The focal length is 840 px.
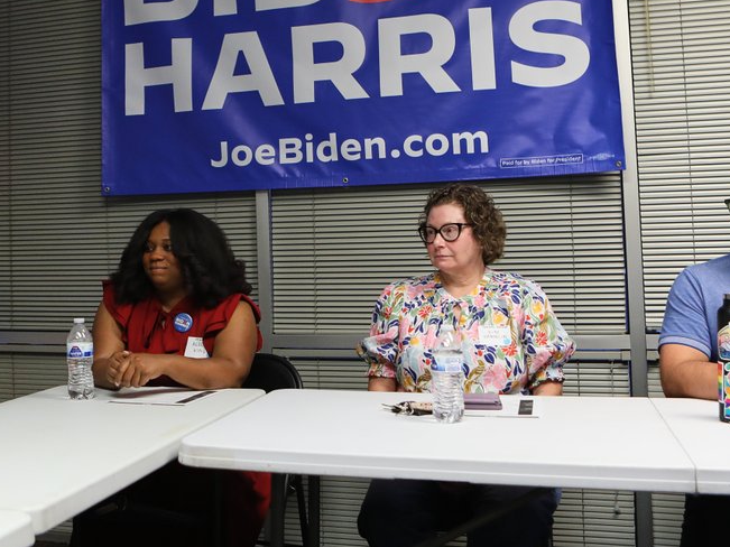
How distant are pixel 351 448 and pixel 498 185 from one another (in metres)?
1.83

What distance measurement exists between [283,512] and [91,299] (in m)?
2.04

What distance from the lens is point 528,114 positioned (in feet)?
10.3

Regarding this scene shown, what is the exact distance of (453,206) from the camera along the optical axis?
8.54 feet

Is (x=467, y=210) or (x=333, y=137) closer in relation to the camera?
(x=467, y=210)

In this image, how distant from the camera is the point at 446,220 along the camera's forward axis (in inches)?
102

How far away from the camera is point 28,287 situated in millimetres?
3674

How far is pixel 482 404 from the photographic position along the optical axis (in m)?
2.10

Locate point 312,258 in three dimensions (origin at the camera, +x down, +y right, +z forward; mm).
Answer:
(-62, -216, 3412)

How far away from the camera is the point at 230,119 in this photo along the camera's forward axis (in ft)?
11.0

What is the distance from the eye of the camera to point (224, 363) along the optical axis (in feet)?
8.49

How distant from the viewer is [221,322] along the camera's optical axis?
2.71m

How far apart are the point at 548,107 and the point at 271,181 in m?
1.09

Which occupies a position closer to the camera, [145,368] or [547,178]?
[145,368]

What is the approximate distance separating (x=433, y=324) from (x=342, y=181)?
0.95 m

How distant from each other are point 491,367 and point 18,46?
2.60m

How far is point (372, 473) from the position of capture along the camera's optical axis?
1.60 meters

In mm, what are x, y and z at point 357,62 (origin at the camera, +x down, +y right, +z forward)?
(-822, -31, 3249)

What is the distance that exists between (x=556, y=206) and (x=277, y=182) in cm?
107

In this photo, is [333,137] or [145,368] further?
[333,137]

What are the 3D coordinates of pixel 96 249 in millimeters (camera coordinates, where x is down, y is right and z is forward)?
(-103, -1173, 3601)
